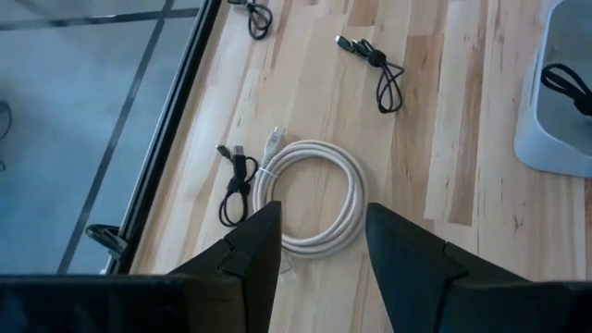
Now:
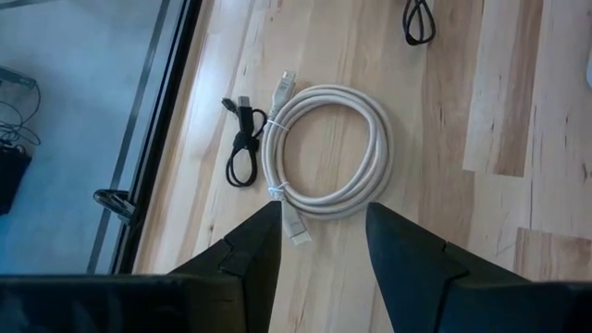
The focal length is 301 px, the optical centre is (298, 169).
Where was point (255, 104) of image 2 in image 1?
[248, 152]
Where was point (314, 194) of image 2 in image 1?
[299, 236]
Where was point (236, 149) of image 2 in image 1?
[229, 192]
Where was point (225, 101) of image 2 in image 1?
[220, 148]
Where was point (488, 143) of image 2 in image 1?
[444, 197]
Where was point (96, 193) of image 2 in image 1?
[89, 228]
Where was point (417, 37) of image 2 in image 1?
[387, 107]
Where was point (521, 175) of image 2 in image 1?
[469, 224]
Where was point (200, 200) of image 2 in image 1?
[192, 238]
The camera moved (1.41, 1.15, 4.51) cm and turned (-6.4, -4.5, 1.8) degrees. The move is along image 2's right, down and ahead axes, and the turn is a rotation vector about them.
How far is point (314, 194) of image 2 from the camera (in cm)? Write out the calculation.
In image 1: (299, 236)
Lens distortion: small
With the camera's turn undone = (299, 236) rotated by (6.4, 4.5, -1.8) degrees = (324, 201)
Parallax in x = 324 − 314 = 10 px
Pixels from centre = 324 − 298 = 26 px
Depth = (focal length × move right − pixels from centre × move ahead) / parallax = (301 × 1.41 − 26 × 4.51) / 10 = (424.41 − 117.26) / 10 = 307.15 / 10 = 30.7 cm
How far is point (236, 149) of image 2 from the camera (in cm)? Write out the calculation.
In image 1: (229, 192)
Lens distortion: small
With the camera's turn undone = (229, 192) rotated by (6.4, 4.5, -1.8) degrees = (254, 160)
Parallax in x = 254 − 236 = 18 px
Pixels from centre = 254 − 298 = -44 px
Depth = (focal length × move right − pixels from centre × move ahead) / parallax = (301 × 1.41 − (-44) × 4.51) / 18 = (424.41 − (-198.44)) / 18 = 622.85 / 18 = 34.6 cm
